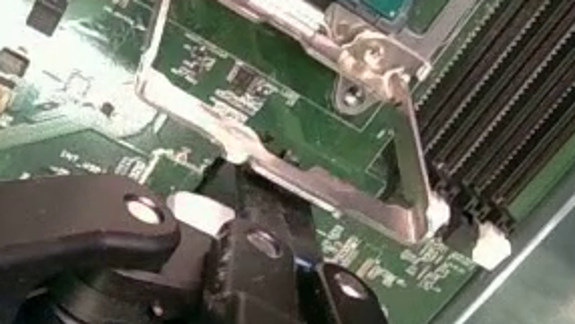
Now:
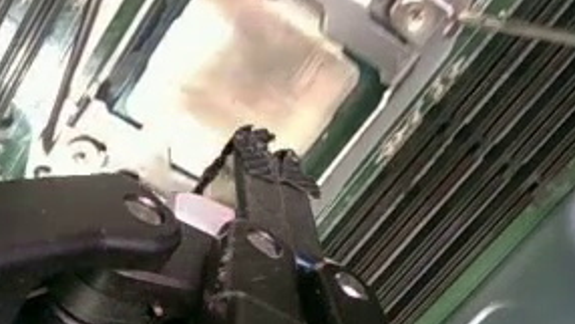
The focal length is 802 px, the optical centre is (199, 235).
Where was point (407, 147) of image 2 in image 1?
out of view
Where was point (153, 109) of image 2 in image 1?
out of view
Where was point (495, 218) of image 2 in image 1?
out of view
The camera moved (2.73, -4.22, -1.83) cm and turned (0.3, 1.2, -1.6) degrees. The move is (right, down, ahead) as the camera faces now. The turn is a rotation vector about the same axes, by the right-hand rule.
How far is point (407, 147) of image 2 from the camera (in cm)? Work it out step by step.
Match in image 1: out of view, so can't triangulate
Depth by eye: about 19.9 cm
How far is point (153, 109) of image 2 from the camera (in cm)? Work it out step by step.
Match in image 1: out of view, so can't triangulate
Depth by eye: about 18.6 cm
